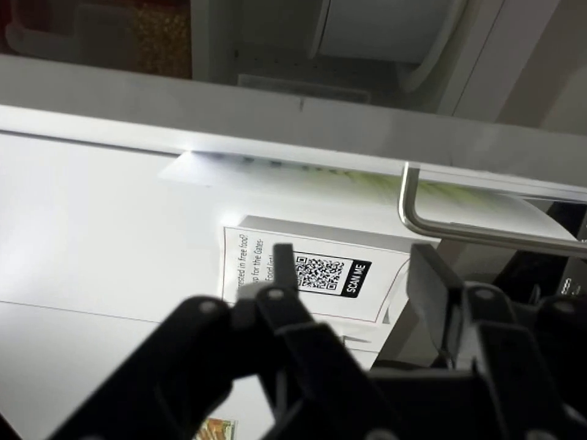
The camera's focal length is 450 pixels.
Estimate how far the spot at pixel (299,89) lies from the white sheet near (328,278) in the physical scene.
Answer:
Roughly 28.2cm.
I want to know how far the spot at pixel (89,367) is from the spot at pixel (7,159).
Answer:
They're about 55.1cm apart.
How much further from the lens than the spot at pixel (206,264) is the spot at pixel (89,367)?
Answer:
Looks like 25.3cm.
